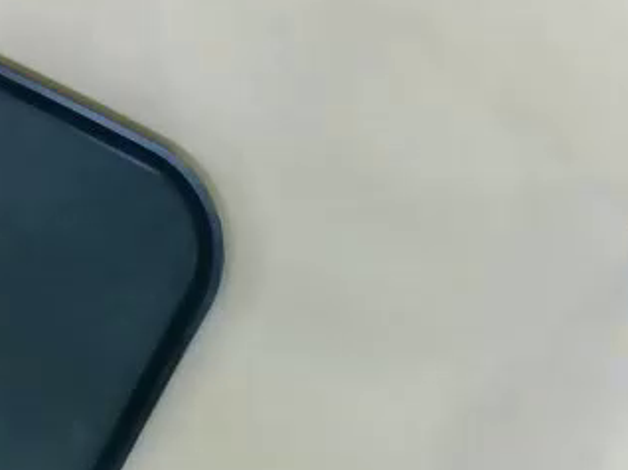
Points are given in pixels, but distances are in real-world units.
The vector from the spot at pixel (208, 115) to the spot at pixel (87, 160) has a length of 6.1 centimeters.
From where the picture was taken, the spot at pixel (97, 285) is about 34.5 centimeters away.
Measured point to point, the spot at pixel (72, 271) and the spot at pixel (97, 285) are 1.5 centimeters apart.
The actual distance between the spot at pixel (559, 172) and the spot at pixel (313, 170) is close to 12.1 centimeters.
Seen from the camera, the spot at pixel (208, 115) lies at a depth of 32.9 centimeters.
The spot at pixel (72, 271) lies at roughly 34.3 centimeters from the camera.
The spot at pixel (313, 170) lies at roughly 33.7 centimeters from the camera.
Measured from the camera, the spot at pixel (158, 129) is 33.0 centimeters away.
